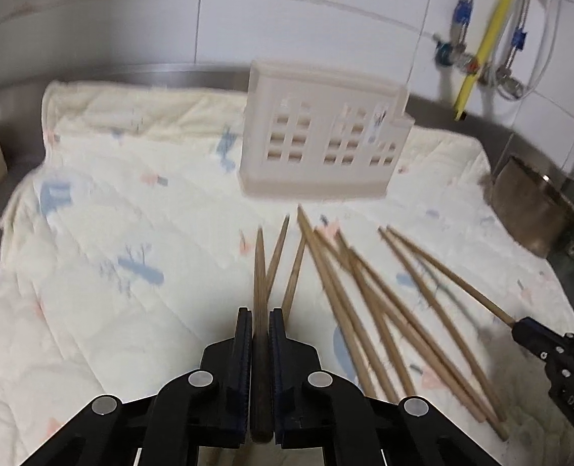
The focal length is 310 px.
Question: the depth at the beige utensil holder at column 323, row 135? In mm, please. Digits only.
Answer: 306

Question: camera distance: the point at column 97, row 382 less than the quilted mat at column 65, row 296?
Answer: Yep

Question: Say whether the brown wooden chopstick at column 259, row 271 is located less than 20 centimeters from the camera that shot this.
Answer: Nope

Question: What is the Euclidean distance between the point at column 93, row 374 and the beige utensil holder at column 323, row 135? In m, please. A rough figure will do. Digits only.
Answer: 0.29

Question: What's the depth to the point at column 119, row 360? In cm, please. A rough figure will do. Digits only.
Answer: 18

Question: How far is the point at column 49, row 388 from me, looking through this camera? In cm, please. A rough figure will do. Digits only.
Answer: 14

